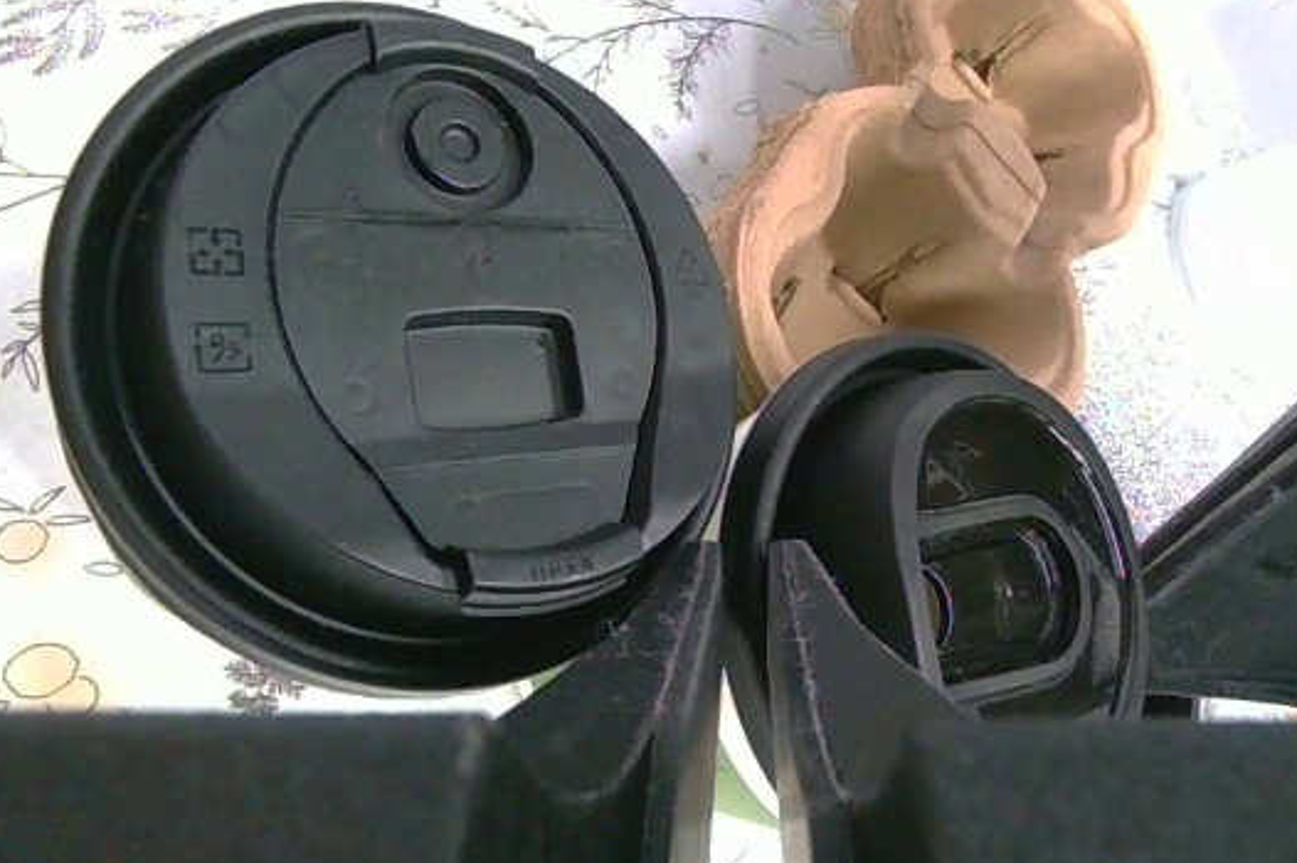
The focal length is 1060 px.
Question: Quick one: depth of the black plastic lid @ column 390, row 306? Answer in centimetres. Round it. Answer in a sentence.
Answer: The range from the camera to the black plastic lid @ column 390, row 306 is 12 centimetres.

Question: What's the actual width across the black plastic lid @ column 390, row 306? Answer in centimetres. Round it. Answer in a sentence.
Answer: A gripper closing on the black plastic lid @ column 390, row 306 needs an opening of about 8 centimetres.

